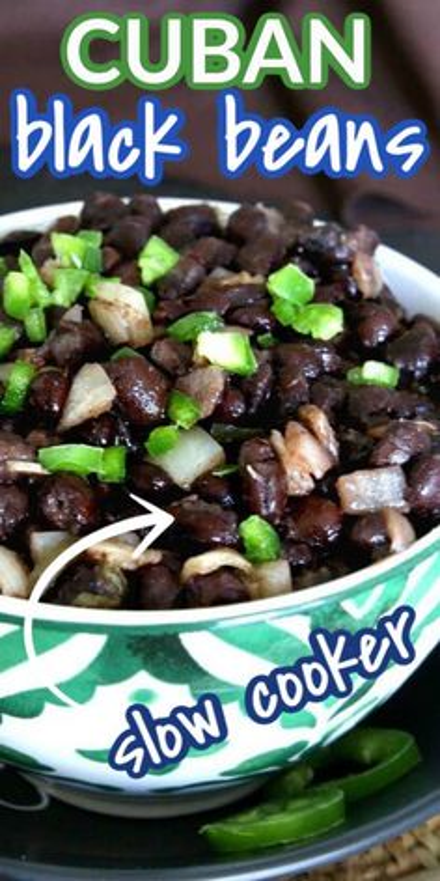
Prompt: Camera-to-point at (189, 467) range? Tell me briefly.
Response: About 39.7 centimeters from the camera.

Prompt: Guess how far the black bean at (263, 480) is from the lens. Tell me briefly.
Response: Around 38.9 centimeters.

Prompt: i need the depth for the diced onion piece at (122, 555)
Tell me briefly.
Response: Estimated at 38.1 centimeters.

Prompt: Please tell me the depth of the point at (224, 564) as seen from the camera. Tell me briefly.
Response: Roughly 37.9 centimeters.

Prompt: Find the depth of the point at (0, 596). Tell me briefly.
Response: Roughly 37.4 centimeters.

Prompt: What is the distance between the camera and the point at (403, 344)? Tell me briefly.
Response: Its depth is about 43.3 centimeters.

